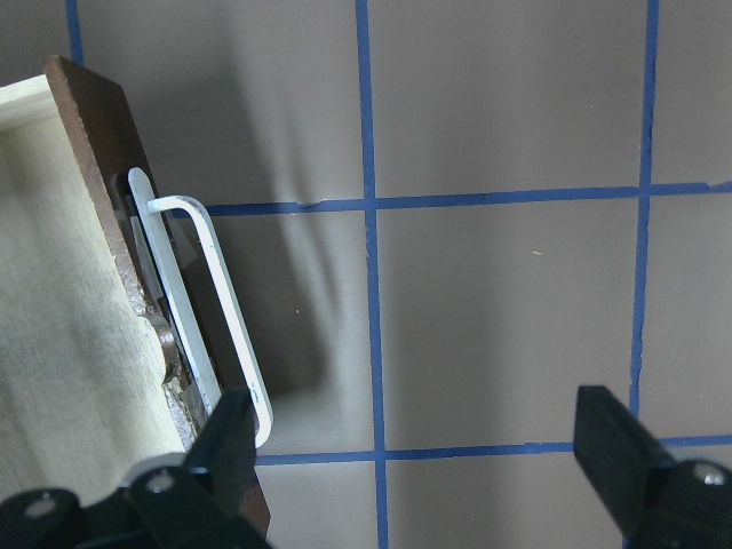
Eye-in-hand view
In this photo, does the handle at x=233, y=311 lie less than 0.2 meters from the point the shot was taken from?
Answer:
no
How far off is the surface at x=515, y=150 from whoever took this picture?
Answer:
From the viewpoint of this photo, the surface at x=515, y=150 is 0.455 meters away.
Compute the depth of the surface at x=160, y=111 in camera coordinates.
Answer:
The camera sees the surface at x=160, y=111 at a depth of 0.447 meters.
How far is the surface at x=117, y=65 from where the picture was taken?
Answer:
The camera is separated from the surface at x=117, y=65 by 0.440 meters.
Please compare the surface at x=450, y=428 and the surface at x=124, y=357 and say which is nearer to the camera.
Answer:
Between the surface at x=450, y=428 and the surface at x=124, y=357, the lens is nearest to the surface at x=124, y=357.
Range to the surface at x=503, y=335?
Answer:
From the lens, the surface at x=503, y=335 is about 0.485 meters away.
